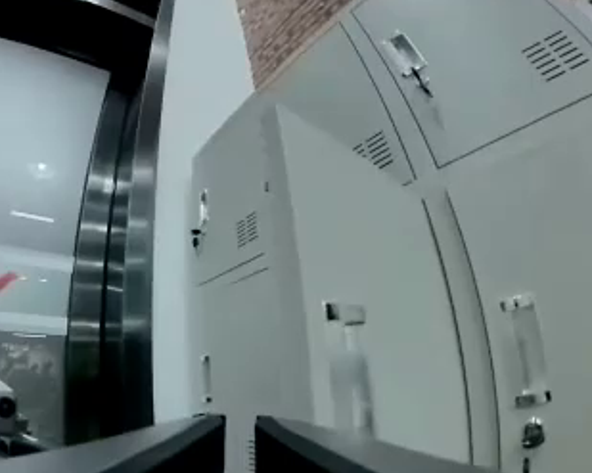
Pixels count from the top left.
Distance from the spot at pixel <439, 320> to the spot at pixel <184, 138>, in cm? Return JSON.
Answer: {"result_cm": 100.7}
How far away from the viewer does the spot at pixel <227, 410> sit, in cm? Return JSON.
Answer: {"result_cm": 51.5}
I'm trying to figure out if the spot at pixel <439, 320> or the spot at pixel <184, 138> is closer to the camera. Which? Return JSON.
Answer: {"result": "spot at pixel <439, 320>"}
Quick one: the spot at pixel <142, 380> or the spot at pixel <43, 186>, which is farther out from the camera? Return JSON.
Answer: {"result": "spot at pixel <43, 186>"}
